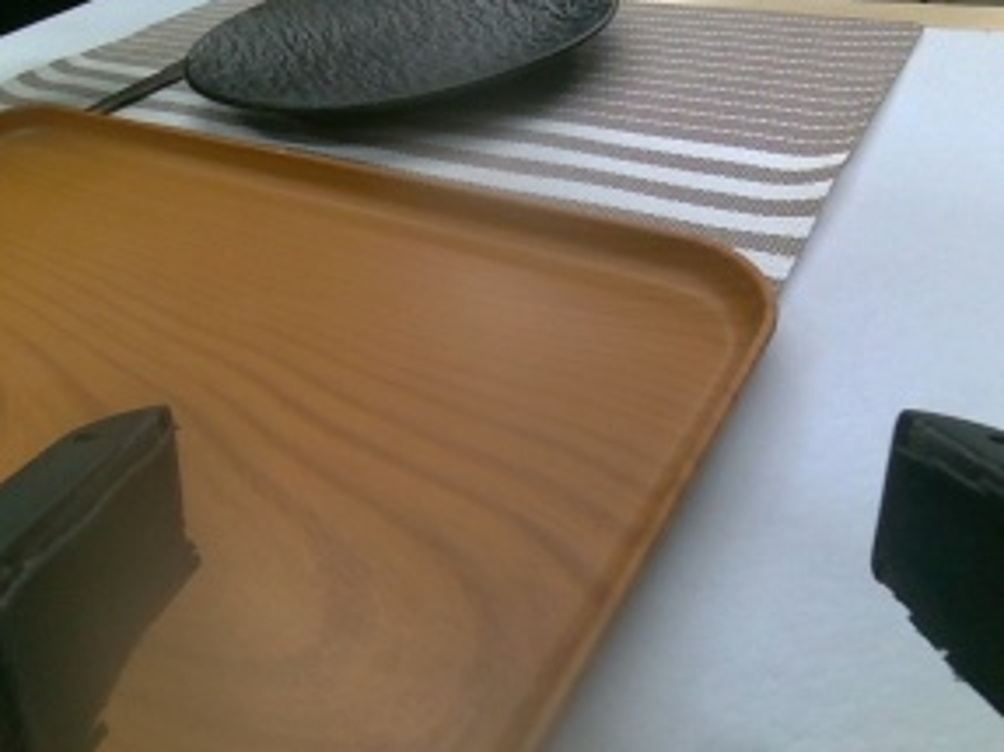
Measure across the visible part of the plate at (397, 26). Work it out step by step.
Actual size ≈ 20.4 cm
Opposite edges: (188, 54), (607, 22)
Apparent size = √((607 - 188)² + (54 - 22)²) = 420 px
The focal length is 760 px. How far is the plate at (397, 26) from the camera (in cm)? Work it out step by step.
Depth = focal length × actual size / apparent size = 760 × 20.4 / 420 = 36.9 cm
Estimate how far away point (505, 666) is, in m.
0.139
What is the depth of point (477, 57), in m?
0.347
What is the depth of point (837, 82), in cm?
30.4
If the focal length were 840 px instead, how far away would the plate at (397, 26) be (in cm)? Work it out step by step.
Depth = focal length × actual size / apparent size = 840 × 20.4 / 420 = 40.8 cm
